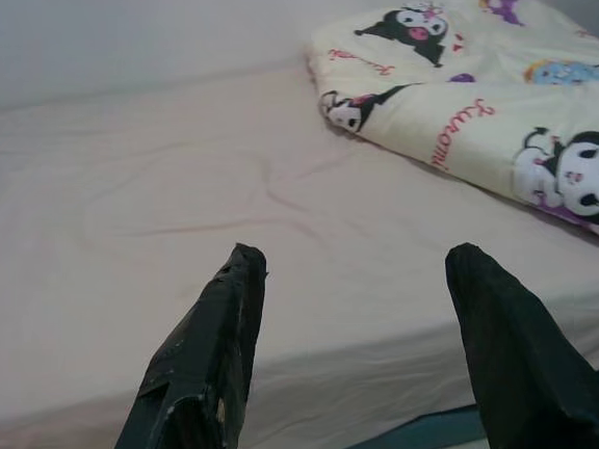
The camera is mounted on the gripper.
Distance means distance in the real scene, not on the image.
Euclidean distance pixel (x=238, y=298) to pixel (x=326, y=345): 0.48 m
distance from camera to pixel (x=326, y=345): 0.53 m
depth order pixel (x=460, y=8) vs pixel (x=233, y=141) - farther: pixel (x=460, y=8)
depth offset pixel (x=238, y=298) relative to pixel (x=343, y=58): -0.85 m
